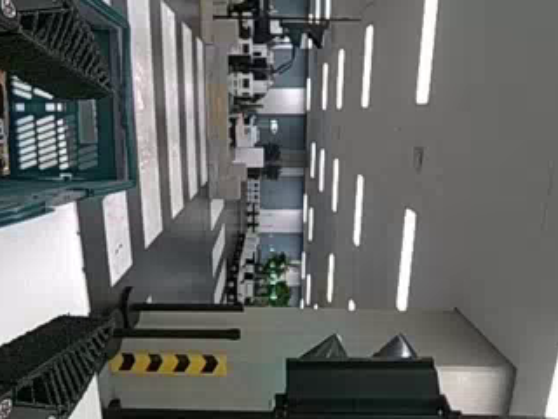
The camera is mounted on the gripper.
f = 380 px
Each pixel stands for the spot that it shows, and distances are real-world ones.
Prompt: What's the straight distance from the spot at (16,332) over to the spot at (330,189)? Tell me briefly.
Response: roughly 9.27m

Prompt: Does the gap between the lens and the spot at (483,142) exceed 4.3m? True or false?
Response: False

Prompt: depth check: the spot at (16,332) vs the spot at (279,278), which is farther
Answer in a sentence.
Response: It would be the spot at (279,278).

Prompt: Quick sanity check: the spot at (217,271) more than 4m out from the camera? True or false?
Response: True

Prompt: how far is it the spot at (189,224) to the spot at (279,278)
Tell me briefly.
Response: Somewhere around 6.19m.

